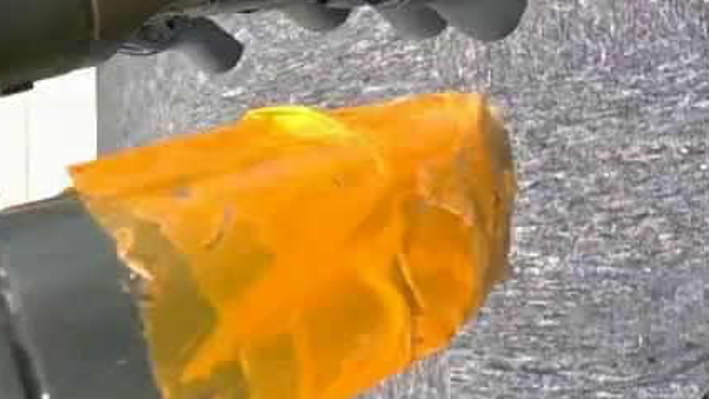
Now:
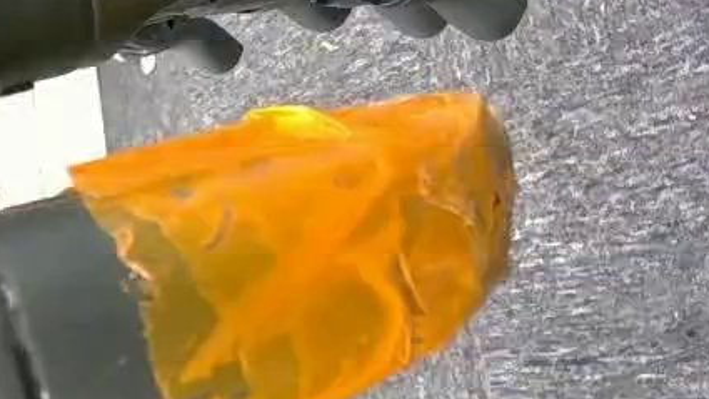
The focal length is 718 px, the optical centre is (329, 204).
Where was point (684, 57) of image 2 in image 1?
[686, 90]
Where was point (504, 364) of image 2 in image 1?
[467, 363]
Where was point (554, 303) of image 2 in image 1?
[524, 311]
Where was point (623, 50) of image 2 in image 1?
[626, 74]
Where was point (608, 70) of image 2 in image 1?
[608, 91]
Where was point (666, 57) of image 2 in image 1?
[668, 87]
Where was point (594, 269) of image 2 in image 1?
[567, 284]
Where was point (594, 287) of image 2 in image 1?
[565, 302]
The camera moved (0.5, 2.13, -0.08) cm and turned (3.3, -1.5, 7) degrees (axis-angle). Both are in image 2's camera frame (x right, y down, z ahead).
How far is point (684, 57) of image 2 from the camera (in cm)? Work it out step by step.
Same point in image 1: (686, 90)
Lens distortion: small
With the camera's turn undone = (686, 90) rotated by (-3.3, 1.5, -7) degrees = (692, 87)
Disparity in y = 87 − 57 = 30 px
Pixels from centre = 87 − 204 = -117 px
Depth = (focal length × move down − pixels from centre × move ahead) / disparity = (718 × 2.13 − (-117) × (-0.08)) / 30 = (1529.34 − 9.36) / 30 = 1519.98 / 30 = 50.7 cm
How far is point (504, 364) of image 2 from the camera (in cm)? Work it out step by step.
Same point in image 1: (467, 363)
Lens distortion: small
With the camera's turn undone = (467, 363) rotated by (-3.3, 1.5, -7) degrees = (510, 388)
Disparity in y = 388 − 364 = 24 px
Pixels from centre = 388 − 204 = 184 px
Depth = (focal length × move down − pixels from centre × move ahead) / disparity = (718 × 2.13 − 184 × (-0.08)) / 24 = (1529.34 − (-14.72)) / 24 = 1544.06 / 24 = 64.3 cm
